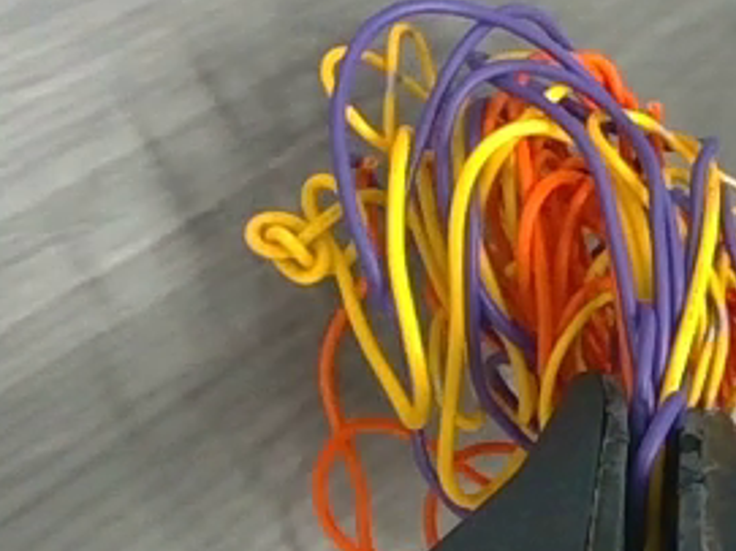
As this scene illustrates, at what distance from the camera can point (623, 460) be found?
11.9cm

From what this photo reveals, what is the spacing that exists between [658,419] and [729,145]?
0.118 metres

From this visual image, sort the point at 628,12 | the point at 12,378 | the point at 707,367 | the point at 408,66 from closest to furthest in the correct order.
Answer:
the point at 707,367 → the point at 12,378 → the point at 408,66 → the point at 628,12

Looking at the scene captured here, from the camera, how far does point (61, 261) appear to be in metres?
0.168

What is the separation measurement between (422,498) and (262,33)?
0.077 metres

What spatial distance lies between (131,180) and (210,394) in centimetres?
3.2

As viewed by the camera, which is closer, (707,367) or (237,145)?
(707,367)

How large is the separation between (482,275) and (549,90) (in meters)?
0.025

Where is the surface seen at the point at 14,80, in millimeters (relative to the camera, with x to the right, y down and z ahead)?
(-43, -25, 164)

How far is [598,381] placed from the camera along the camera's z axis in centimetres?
14.1

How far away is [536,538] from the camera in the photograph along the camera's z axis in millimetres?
93

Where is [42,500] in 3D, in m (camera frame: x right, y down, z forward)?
(-0.040, 0.029, 0.167)

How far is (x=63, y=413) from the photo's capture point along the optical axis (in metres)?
0.168

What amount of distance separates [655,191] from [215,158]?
6.7cm

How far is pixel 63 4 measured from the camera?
0.167 metres

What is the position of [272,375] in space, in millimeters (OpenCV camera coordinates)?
(-13, 15, 182)

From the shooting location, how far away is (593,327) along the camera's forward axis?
0.481 ft

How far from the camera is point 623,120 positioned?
0.149 meters

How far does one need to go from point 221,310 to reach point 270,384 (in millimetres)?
13

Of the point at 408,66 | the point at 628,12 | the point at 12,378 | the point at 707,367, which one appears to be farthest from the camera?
the point at 628,12

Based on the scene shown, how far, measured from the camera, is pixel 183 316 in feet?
0.576

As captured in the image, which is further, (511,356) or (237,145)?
(237,145)
